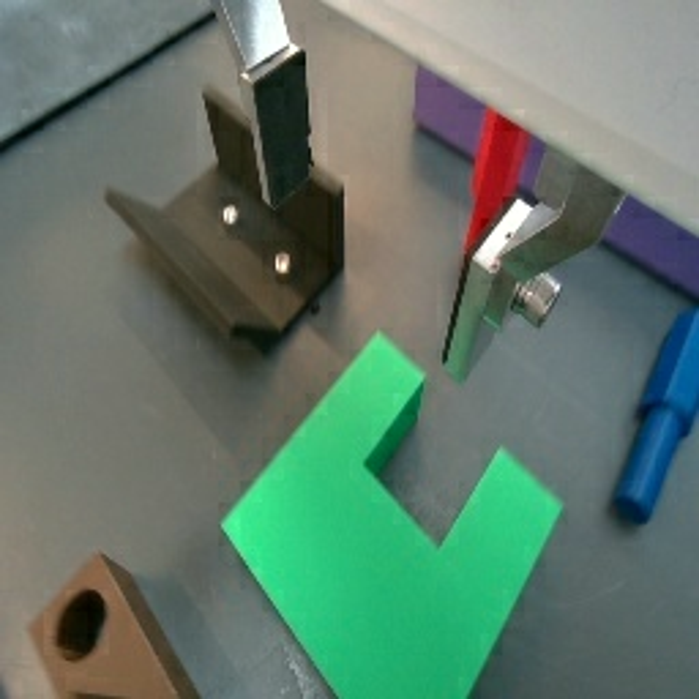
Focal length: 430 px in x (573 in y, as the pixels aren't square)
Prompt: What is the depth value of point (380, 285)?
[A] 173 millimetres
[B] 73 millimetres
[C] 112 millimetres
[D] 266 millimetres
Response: D

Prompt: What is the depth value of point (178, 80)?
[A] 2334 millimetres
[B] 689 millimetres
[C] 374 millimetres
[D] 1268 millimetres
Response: C

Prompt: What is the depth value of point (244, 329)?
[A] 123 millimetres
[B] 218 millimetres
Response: B

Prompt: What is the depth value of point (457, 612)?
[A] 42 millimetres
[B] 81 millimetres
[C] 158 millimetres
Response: C

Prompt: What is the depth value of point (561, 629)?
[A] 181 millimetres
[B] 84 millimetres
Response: A

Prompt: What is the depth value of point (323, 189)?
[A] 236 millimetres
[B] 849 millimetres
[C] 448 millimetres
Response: A

